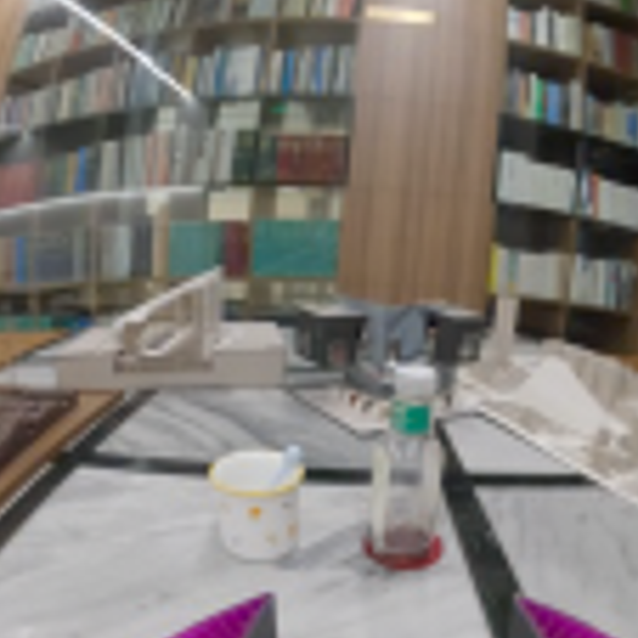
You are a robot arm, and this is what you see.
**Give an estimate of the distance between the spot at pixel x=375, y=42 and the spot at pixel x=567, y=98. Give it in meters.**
It's about 1.07 m.

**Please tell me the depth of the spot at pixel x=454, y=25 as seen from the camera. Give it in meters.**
The depth is 2.25 m.

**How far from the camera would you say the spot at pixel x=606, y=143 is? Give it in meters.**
I'd say 2.42 m.

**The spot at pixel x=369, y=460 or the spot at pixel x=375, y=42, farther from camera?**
The spot at pixel x=375, y=42, by depth.

